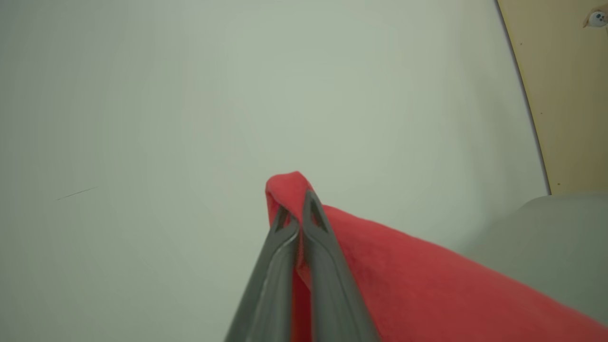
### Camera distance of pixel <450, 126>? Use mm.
774 mm

